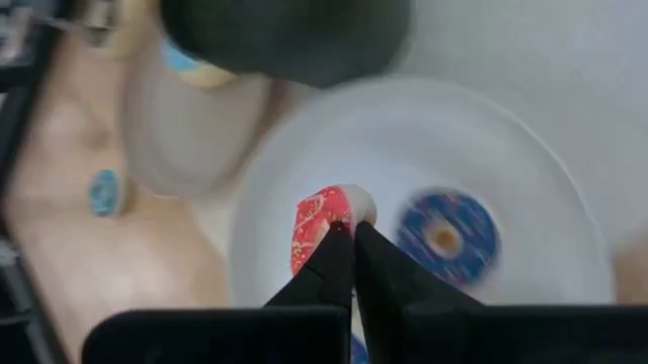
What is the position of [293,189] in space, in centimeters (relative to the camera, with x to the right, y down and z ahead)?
(-2.0, 0.6, 21.6)

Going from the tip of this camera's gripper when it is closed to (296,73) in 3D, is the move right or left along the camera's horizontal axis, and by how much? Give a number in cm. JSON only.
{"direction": "left", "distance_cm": 2.4}

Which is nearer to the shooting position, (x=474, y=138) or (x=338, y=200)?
(x=338, y=200)

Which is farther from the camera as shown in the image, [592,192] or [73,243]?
[73,243]

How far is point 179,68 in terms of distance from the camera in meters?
0.251

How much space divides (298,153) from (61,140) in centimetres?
38.2

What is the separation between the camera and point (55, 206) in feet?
1.342

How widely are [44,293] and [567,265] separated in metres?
0.532

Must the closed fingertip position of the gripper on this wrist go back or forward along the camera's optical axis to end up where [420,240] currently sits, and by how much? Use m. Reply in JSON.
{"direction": "forward", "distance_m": 0.048}

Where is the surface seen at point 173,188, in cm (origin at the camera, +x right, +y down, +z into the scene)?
(-12.3, 0.7, 27.0)

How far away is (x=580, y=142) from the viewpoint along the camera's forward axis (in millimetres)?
146

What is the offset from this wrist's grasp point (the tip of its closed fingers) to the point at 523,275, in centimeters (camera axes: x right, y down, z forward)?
(7.7, 2.3, 3.3)

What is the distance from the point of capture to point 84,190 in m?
0.373

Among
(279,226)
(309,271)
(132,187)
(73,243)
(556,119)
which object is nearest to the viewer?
(309,271)

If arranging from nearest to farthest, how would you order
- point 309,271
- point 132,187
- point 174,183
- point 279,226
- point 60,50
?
point 309,271 < point 279,226 < point 174,183 < point 132,187 < point 60,50

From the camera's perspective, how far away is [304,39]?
136mm

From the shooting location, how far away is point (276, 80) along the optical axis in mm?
237

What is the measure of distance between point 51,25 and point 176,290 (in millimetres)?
421

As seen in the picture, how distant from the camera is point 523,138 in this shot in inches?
5.78

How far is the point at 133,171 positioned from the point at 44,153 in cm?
26.1

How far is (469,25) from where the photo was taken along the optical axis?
175mm

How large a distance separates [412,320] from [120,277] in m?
0.354

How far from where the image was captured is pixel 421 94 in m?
0.174

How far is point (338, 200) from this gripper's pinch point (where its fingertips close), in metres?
0.013

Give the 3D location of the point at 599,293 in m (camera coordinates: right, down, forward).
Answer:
(0.105, 0.043, 0.124)

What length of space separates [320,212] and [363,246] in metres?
0.034

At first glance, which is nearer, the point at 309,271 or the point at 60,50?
the point at 309,271
